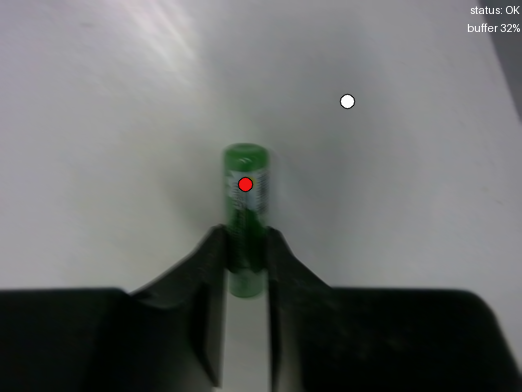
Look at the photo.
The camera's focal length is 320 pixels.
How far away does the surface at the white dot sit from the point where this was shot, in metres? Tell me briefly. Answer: I'd estimate 0.141 metres.
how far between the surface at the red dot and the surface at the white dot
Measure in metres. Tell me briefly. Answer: That's roughly 0.060 metres.
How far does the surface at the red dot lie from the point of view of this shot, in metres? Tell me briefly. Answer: Its depth is about 0.125 metres.
